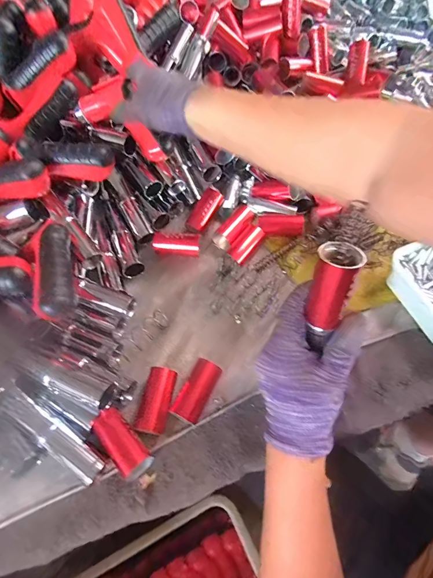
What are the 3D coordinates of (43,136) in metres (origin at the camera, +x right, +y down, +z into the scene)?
(-0.230, -0.202, 0.428)

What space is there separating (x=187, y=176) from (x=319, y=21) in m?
0.393

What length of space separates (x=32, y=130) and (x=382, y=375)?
51.4 centimetres

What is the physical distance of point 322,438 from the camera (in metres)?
0.263

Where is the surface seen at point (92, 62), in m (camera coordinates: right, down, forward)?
(-0.189, -0.346, 0.494)

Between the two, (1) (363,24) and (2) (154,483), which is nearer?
(2) (154,483)

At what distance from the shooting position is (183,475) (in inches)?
12.01

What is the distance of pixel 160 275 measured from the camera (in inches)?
16.73

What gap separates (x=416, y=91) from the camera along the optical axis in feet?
1.654

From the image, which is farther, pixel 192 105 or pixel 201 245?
pixel 201 245

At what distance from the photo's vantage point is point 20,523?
0.288m

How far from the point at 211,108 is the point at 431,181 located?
0.686ft

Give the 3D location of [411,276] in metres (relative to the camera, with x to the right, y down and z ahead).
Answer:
(0.223, -0.014, 0.368)

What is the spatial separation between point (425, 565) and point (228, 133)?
0.386 meters

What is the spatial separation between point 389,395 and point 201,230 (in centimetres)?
29.3

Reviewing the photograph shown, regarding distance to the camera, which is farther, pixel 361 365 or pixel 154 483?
pixel 361 365

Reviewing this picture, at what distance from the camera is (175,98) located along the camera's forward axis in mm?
340

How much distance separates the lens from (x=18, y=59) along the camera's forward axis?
451 millimetres

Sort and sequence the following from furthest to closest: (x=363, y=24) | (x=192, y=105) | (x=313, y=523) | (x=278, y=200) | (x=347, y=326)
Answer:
1. (x=363, y=24)
2. (x=278, y=200)
3. (x=192, y=105)
4. (x=313, y=523)
5. (x=347, y=326)

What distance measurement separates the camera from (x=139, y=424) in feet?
1.007

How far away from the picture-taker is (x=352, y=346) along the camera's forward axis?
0.803ft

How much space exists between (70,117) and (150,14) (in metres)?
0.230

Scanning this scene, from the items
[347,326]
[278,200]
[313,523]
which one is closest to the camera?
[347,326]
